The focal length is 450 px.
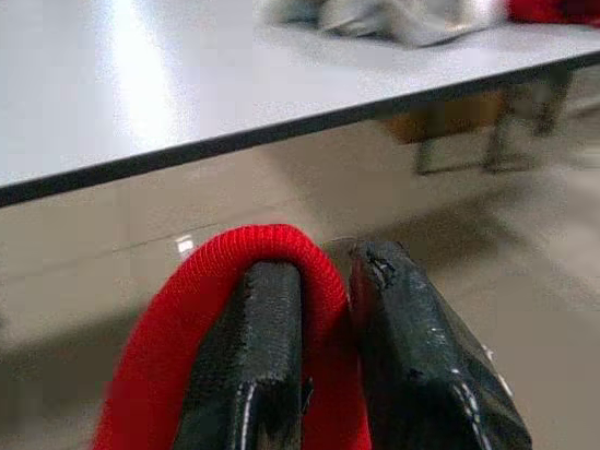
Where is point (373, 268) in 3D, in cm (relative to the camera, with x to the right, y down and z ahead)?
(1.3, 0.8, 8.0)

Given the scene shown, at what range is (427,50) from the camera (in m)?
0.430

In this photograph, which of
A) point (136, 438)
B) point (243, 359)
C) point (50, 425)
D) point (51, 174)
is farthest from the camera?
point (50, 425)

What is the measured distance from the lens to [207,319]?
85mm

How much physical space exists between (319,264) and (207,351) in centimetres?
2.9

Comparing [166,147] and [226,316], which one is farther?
[166,147]

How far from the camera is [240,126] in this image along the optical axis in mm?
329

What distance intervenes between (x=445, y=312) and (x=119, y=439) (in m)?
0.073

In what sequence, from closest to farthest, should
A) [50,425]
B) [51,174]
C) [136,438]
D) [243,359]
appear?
[243,359]
[136,438]
[51,174]
[50,425]

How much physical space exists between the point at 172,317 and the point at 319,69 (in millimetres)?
361

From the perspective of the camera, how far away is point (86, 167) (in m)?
0.293

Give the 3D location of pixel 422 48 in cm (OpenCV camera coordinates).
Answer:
(12.0, -17.3, 43.6)

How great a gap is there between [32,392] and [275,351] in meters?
1.050

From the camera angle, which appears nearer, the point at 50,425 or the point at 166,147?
the point at 166,147

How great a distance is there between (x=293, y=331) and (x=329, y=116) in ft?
0.977

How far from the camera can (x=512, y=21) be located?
0.500 m

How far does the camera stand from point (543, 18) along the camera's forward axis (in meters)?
0.500

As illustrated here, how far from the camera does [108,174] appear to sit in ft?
0.991

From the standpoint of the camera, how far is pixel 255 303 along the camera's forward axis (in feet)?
0.231

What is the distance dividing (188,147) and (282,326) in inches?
10.57

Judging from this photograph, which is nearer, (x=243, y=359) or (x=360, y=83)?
(x=243, y=359)

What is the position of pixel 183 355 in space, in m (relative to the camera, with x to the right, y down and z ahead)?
(-0.023, 0.026, 0.087)

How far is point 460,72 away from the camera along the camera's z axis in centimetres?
39.1
